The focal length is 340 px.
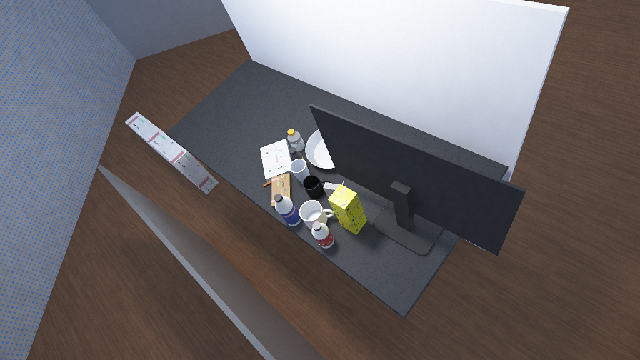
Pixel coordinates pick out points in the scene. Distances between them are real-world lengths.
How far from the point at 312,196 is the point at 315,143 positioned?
28.1cm

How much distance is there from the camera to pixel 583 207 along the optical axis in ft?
6.30

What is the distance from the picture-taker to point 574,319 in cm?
165.7

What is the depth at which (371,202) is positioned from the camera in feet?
4.27

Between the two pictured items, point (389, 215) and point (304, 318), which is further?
point (304, 318)

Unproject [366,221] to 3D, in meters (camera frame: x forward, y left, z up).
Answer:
(1.261, -0.171, -0.155)

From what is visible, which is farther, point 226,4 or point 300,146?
point 226,4

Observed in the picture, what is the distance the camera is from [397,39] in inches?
45.53

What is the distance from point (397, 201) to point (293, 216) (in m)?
0.42

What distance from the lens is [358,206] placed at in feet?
3.79

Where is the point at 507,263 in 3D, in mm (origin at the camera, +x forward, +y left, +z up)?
(1871, -1034, -463)

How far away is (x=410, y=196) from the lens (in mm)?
998

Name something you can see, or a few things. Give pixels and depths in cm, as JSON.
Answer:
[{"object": "mug", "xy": [313, 212], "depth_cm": 134.2}, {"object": "box", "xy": [281, 187], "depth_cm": 141.8}, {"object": "bottle", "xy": [322, 234], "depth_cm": 116.9}]

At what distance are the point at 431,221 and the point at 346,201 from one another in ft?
0.90

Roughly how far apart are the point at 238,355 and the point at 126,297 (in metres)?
1.02

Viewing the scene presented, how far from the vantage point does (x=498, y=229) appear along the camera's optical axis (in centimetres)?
84.9

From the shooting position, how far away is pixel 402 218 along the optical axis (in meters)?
1.13

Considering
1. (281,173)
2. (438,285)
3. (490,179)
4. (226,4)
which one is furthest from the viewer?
(438,285)
